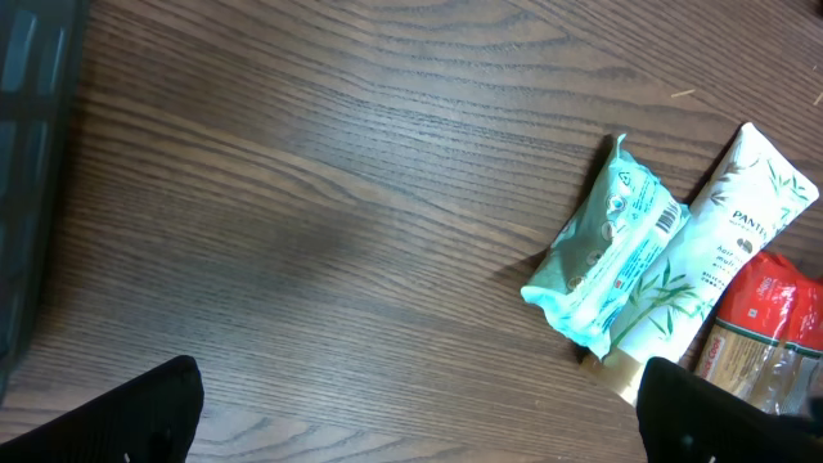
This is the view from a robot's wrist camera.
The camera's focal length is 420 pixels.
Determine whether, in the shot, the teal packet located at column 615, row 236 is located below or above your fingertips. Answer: Above.
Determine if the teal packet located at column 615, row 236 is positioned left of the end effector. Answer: No.
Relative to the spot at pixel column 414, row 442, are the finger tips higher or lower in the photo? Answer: Higher.
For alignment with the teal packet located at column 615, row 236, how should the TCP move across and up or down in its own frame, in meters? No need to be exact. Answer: 0.12 m right and 0.04 m down.
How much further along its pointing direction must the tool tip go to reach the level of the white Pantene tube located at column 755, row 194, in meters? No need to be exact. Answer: 0.20 m.
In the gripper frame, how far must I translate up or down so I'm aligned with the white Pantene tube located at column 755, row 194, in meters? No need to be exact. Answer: 0.03 m down.
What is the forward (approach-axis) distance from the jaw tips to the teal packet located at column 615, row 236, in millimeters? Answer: 155 mm.
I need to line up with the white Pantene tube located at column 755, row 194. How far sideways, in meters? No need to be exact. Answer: 0.24 m right.
